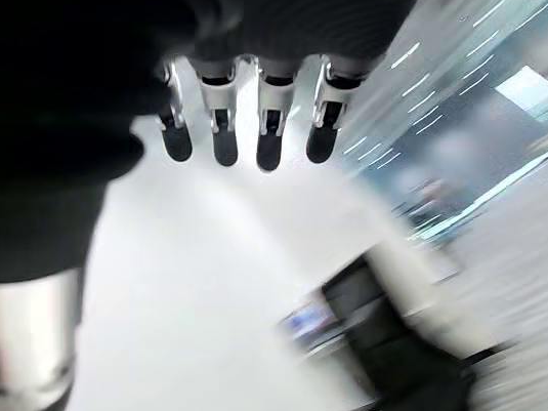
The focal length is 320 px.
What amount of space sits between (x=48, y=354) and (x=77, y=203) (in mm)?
63

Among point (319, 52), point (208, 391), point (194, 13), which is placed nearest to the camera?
point (194, 13)

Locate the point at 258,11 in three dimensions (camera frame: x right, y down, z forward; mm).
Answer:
(-3, -38, 65)

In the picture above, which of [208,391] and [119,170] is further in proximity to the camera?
[208,391]

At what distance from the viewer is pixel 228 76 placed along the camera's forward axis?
6.12 inches

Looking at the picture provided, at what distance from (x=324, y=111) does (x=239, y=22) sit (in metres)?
0.086

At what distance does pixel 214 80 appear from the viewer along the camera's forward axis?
159 millimetres

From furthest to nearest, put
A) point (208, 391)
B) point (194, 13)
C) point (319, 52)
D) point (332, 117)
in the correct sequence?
1. point (208, 391)
2. point (332, 117)
3. point (319, 52)
4. point (194, 13)

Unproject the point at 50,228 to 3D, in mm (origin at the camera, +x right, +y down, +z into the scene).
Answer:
(-44, 4, 60)

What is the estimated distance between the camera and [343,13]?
0.068 meters

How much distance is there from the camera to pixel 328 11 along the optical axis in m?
0.067

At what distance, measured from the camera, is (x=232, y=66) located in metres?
0.142

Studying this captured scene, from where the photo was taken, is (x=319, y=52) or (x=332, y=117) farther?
(x=332, y=117)

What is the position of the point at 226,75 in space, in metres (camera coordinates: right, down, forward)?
(-0.022, -0.061, 0.154)

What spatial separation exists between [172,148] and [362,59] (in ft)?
0.426

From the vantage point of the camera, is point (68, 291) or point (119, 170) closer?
point (119, 170)

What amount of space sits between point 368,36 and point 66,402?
155mm

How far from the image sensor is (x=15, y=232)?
0.189ft

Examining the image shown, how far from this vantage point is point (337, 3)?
0.066m

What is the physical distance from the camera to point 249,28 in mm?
68

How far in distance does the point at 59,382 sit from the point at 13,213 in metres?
0.077

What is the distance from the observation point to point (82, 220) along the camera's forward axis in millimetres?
64
